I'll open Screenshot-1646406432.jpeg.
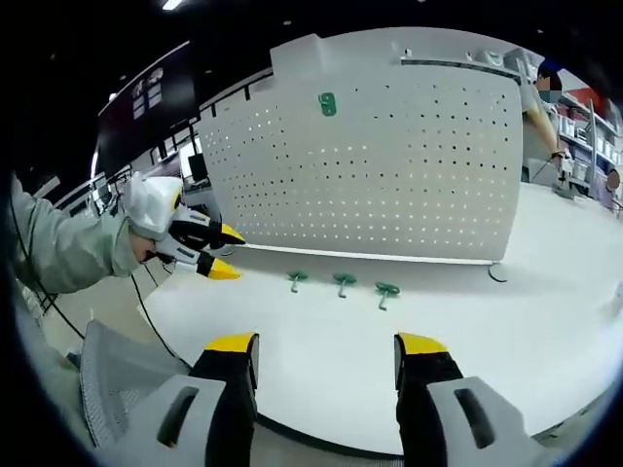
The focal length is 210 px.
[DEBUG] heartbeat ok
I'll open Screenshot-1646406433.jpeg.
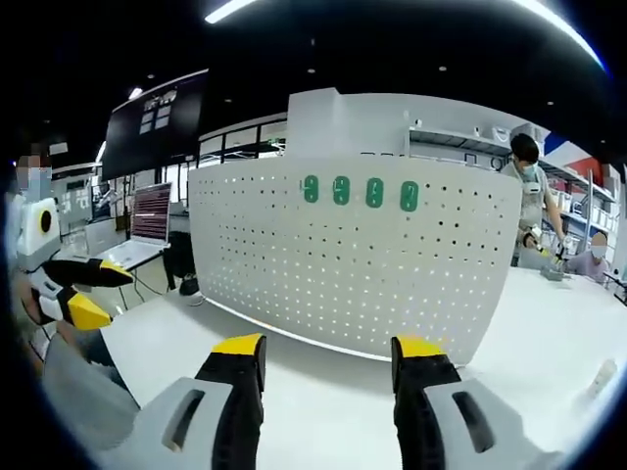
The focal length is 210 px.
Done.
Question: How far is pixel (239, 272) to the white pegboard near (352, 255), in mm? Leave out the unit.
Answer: 263

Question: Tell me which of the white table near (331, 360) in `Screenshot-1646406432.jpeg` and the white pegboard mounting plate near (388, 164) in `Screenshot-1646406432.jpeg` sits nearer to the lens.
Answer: white table

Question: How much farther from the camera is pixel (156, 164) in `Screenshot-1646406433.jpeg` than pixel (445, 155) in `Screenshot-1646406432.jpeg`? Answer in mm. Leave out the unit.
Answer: 245

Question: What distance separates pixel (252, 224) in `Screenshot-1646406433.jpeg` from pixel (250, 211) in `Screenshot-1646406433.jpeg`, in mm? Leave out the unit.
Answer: 27

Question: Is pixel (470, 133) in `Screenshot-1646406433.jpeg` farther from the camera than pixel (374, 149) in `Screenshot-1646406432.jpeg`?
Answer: yes

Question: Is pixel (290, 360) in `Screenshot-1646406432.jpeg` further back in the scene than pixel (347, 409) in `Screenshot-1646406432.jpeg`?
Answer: yes

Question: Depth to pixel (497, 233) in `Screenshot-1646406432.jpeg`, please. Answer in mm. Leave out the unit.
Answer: 291

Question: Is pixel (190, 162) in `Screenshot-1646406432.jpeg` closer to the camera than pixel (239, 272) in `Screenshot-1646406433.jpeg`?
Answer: no

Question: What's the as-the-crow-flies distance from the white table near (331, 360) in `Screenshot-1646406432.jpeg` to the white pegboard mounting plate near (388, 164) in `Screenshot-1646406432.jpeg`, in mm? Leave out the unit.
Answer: 315

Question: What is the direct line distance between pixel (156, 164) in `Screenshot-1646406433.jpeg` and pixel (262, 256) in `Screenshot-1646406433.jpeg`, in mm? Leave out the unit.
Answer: 578

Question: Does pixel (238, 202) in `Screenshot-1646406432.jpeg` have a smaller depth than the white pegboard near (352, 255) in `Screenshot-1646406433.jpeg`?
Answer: no

